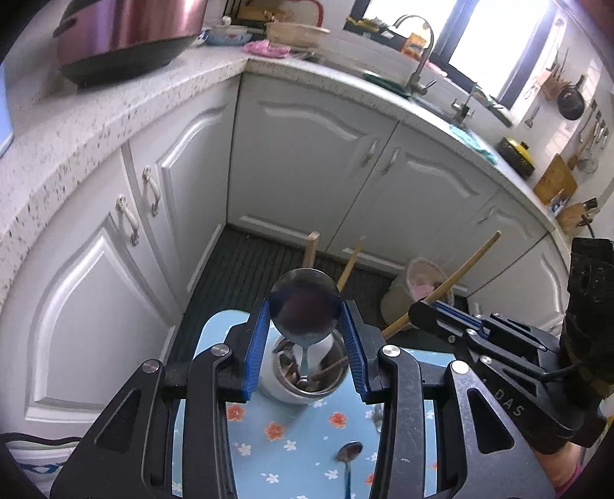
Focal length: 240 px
The distance between the lens and pixel [179, 316] is 69 centimeters.
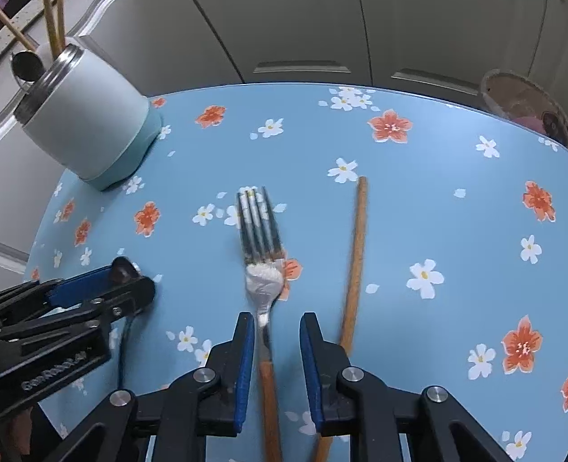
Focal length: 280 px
The distance between the lens and pixel [196, 159] is 21 centimeters.
